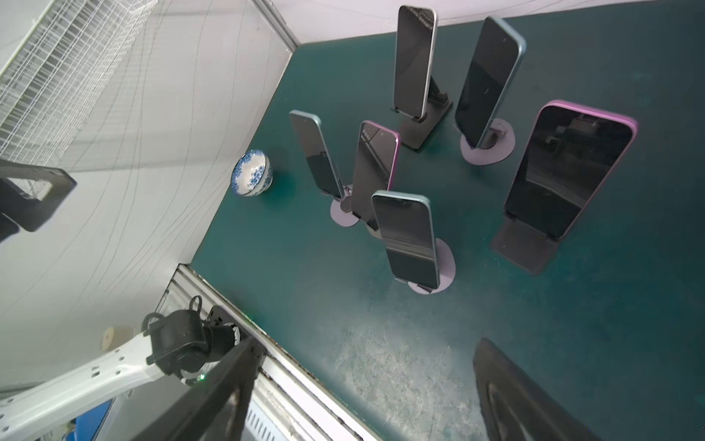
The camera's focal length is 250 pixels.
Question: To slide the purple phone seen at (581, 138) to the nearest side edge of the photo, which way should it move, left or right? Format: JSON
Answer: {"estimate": "right"}

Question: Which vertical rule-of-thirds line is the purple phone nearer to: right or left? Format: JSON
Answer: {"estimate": "right"}

